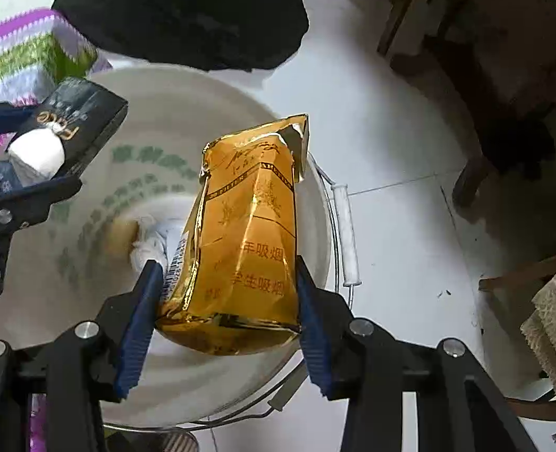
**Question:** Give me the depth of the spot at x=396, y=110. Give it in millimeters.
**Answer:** 975 mm.

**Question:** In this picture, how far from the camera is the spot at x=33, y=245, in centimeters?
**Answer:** 21.6 cm.

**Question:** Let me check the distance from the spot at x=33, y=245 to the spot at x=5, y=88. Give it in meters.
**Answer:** 0.201 m.

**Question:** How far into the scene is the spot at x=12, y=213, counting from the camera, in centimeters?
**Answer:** 9.2 cm.

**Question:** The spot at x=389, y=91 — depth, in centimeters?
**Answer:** 99.7 cm.

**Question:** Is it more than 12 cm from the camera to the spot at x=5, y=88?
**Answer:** Yes.

